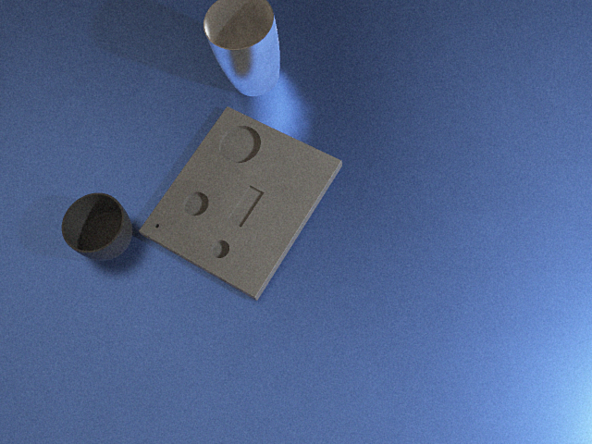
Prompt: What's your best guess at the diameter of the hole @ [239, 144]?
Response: 0.051 m

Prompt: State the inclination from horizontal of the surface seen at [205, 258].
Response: 0°

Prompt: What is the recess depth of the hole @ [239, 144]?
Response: 0.007 m

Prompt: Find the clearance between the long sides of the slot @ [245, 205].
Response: 0.020 m

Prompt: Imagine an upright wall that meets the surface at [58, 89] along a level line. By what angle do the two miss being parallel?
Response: 90°

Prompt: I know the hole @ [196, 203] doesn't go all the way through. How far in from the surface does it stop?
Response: 0.007 m

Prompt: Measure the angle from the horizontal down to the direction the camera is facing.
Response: 66°

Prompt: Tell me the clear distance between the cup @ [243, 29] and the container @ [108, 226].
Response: 0.199 m

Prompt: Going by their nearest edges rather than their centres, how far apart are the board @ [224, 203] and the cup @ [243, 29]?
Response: 0.027 m

